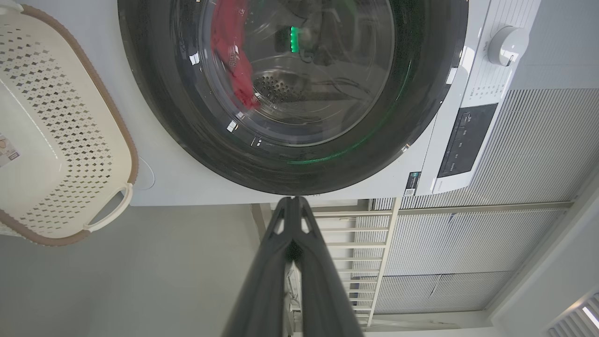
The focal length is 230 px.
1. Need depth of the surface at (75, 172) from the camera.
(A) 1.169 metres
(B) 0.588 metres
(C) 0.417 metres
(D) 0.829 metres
(C) 0.417 metres
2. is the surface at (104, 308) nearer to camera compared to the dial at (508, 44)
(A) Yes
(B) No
(B) No
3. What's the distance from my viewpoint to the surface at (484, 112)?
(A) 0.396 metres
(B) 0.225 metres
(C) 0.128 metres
(A) 0.396 metres
